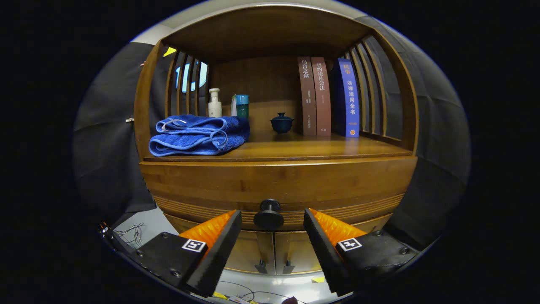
shallower of the teal container at column 241, row 106 and the countertop at column 303, row 147: The countertop
less depth (the wooden cabinet at column 278, row 185 vs the pale bottle at column 214, row 103): The wooden cabinet
the small dark lidded cup at column 282, row 123 farther than the folded blue towel at column 198, row 135 by: 7.2 inches
depth diff the spot at column 272, row 224 - the spot at column 202, row 229: 2.7 inches
the spot at column 325, row 143 distance from lens: 9.8 inches
3D dist the pale bottle at column 214, row 103 to the teal container at column 241, row 106: 3.6 inches
measured depth of the spot at column 264, row 61: 16.1 inches
distance to the spot at column 226, row 88 minus distance to the spot at column 376, row 137: 7.0 inches
